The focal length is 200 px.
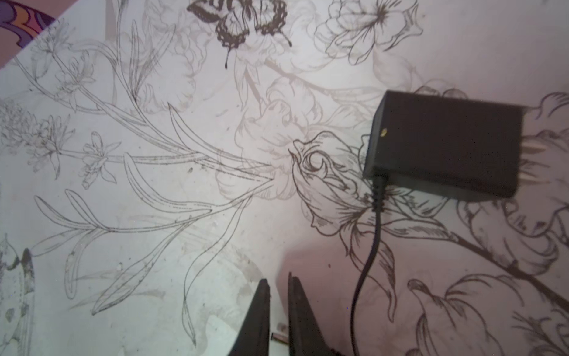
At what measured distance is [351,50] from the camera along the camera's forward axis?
0.12m

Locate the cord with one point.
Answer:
(367, 264)

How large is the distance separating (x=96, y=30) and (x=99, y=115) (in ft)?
0.26

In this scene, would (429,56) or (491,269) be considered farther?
(429,56)

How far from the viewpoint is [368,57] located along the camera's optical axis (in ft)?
0.40

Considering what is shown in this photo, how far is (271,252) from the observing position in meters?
0.11

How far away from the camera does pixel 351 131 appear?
11.5cm

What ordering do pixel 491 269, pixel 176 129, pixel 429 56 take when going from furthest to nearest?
pixel 176 129
pixel 429 56
pixel 491 269

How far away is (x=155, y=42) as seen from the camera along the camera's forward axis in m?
0.15

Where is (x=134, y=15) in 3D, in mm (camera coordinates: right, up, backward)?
(-124, 126, -163)

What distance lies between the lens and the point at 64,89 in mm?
163

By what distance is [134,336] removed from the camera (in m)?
0.12

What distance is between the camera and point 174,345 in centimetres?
11.1

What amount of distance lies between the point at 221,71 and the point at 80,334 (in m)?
0.18

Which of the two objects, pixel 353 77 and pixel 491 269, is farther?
pixel 353 77

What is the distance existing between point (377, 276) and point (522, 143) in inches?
2.91

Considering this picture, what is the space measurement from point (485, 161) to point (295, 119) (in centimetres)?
8.5

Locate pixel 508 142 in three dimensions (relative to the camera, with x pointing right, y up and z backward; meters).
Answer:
(0.083, 0.012, -0.079)
